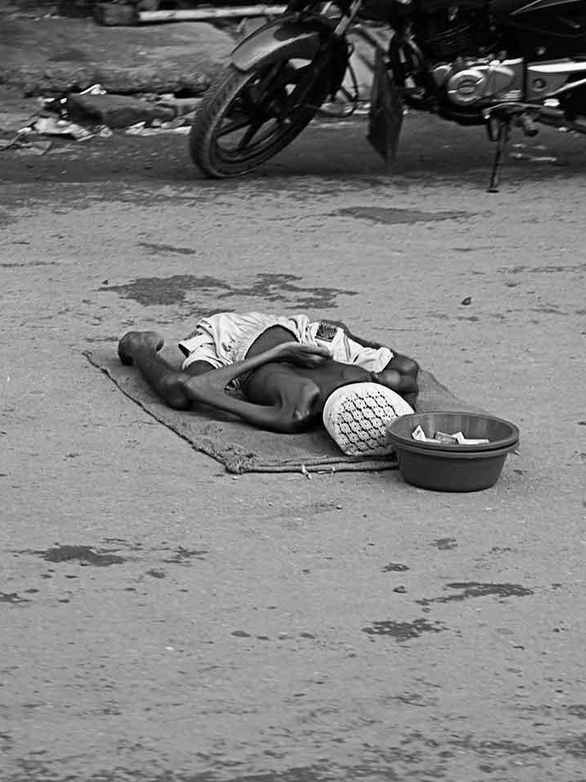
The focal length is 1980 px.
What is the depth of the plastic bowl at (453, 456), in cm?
488.7
